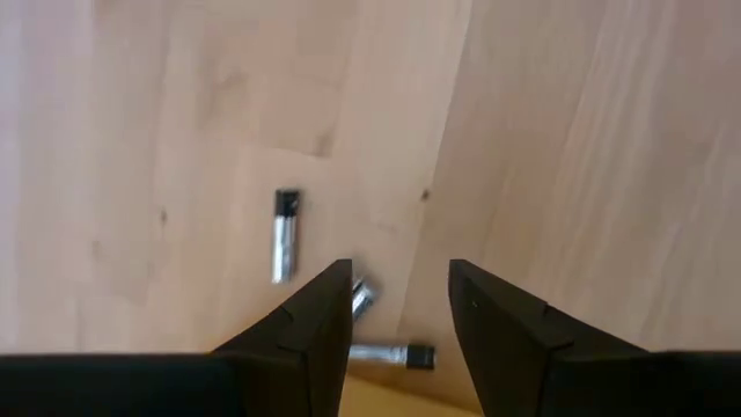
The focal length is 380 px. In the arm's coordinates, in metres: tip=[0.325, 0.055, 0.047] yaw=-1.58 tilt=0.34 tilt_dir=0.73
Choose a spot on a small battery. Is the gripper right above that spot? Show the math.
Small battery: at (286, 196)
Spot straight below the gripper: (428, 243)
Offset right in the picture ≈ -0.066 m
Offset up in the picture ≈ 0.021 m
Picture right, in the arm's axes = (cos(yaw), sin(yaw)) = (cos(-1.58), sin(-1.58)) = (-0.009, -1.000)
Picture up, in the arm's axes = (-sin(yaw), cos(yaw)) = (1.000, -0.009)
Move = offset right × picture right + offset up × picture up = -0.066 × (-0.009, -1.000) + 0.021 × (1.000, -0.009) = (0.022, 0.066) m
Target = tip + move = (0.325, 0.055) + (0.022, 0.066) = (0.347, 0.121) m
Distance to move = √(0.022² + 0.066²) = 0.070 m
Lined up (within 0.02 m)? 0.070 ≥ 0.02, so no
